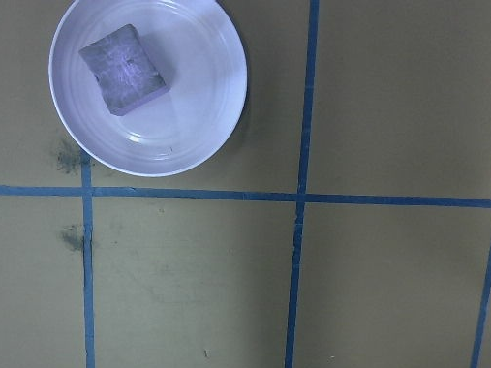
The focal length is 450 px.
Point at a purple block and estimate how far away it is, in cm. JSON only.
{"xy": [128, 77], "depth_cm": 41.9}
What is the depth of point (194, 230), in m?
0.515
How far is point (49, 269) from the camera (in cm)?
51.4
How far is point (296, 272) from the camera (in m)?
0.533
